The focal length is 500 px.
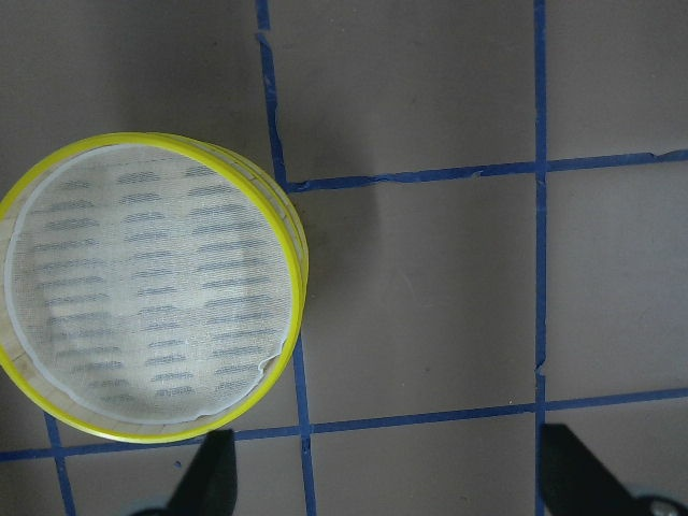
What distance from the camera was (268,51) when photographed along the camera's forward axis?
431 mm

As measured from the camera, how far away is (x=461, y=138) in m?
0.451

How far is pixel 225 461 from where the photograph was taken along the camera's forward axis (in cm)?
13.3

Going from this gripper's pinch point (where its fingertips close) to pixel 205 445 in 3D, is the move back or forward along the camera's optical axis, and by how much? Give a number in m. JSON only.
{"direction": "back", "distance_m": 0.025}

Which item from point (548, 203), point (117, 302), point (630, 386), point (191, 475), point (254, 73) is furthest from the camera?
point (630, 386)

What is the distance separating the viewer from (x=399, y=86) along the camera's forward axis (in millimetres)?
440

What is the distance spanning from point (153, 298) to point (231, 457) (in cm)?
26.5

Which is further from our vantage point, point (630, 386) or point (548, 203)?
point (630, 386)

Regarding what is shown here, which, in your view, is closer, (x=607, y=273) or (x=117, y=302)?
(x=117, y=302)

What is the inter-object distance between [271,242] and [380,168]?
0.450 ft

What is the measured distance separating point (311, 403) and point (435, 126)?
0.290 metres

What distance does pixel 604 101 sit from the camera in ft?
1.474

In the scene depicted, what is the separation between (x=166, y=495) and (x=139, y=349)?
0.213 meters

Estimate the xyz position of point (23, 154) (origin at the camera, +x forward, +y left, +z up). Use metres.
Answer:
(0.440, 0.285, 0.092)

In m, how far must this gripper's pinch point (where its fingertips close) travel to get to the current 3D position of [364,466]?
0.383

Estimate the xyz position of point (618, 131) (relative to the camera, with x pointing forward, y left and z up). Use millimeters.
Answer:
(455, -248, 115)

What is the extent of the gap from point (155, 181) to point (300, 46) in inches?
6.87

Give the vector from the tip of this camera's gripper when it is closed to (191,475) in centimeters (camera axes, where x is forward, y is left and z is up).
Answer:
(-4.1, 4.9, 0.6)

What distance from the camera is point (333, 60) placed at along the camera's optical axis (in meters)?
0.434

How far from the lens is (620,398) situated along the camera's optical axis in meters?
0.507

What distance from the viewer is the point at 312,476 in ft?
1.676

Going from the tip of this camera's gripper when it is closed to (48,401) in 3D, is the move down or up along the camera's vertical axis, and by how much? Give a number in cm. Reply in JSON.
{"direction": "down", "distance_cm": 4.5}

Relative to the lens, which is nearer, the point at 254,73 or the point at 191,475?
the point at 191,475

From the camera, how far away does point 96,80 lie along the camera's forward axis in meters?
0.430

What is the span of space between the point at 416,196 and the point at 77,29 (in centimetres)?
32.5

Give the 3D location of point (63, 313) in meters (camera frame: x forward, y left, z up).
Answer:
(0.378, 0.214, -0.042)

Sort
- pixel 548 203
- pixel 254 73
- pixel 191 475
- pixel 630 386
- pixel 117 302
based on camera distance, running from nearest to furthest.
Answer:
pixel 191 475
pixel 117 302
pixel 254 73
pixel 548 203
pixel 630 386
